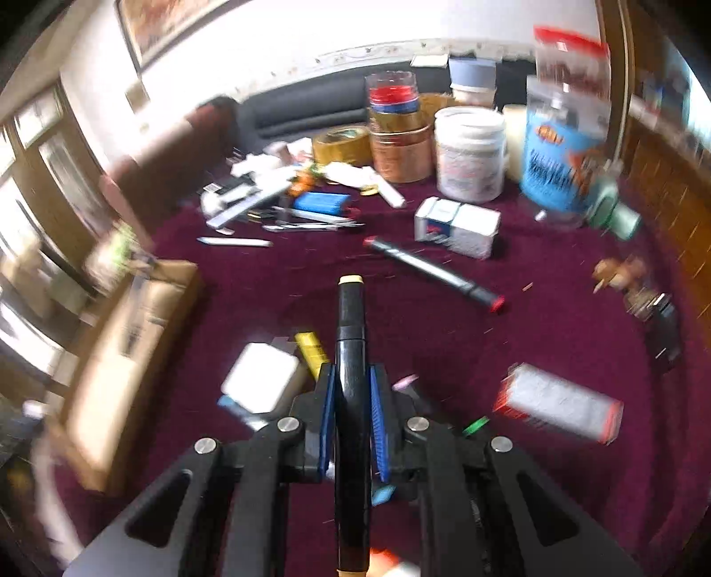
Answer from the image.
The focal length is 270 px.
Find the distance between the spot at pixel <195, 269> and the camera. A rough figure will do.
About 29 centimetres.
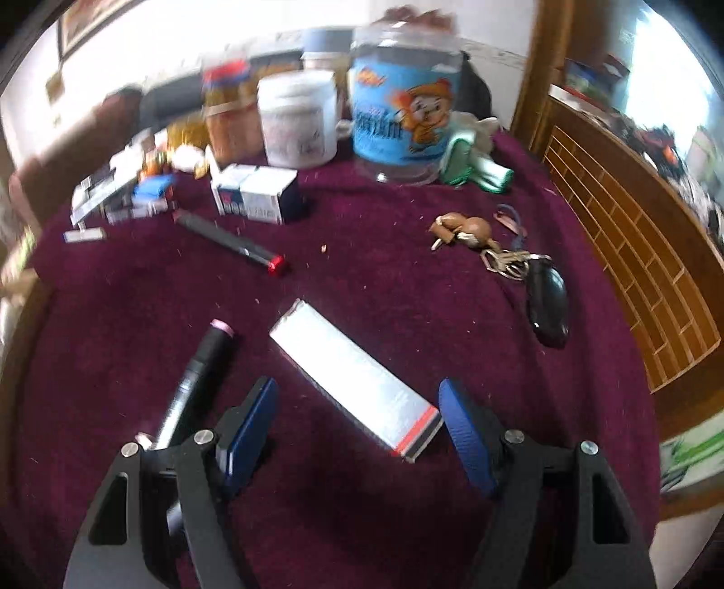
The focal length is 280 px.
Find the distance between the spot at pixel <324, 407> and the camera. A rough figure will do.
About 14 centimetres.
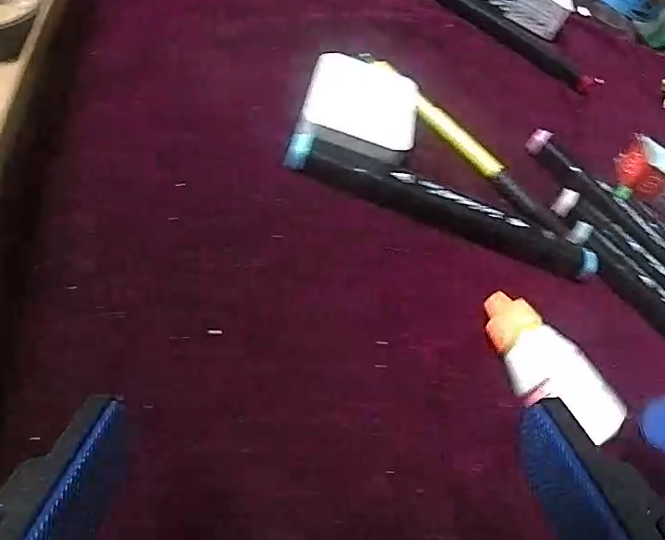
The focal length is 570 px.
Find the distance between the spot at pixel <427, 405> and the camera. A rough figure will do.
About 19 centimetres.
